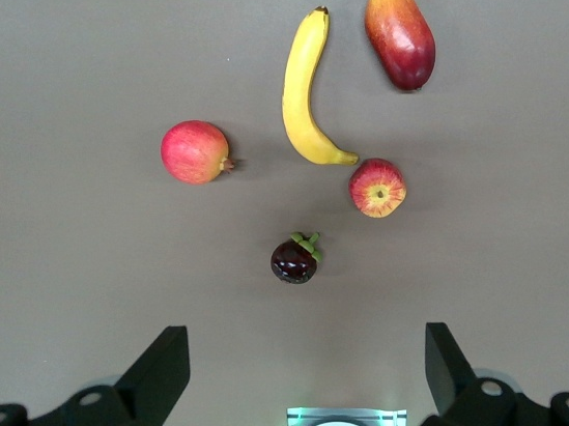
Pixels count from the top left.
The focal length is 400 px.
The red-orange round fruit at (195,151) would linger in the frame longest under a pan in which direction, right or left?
left
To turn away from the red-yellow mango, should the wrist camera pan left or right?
left
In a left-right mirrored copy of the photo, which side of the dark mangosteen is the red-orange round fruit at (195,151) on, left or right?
right
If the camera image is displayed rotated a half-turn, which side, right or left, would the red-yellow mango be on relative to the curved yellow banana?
left
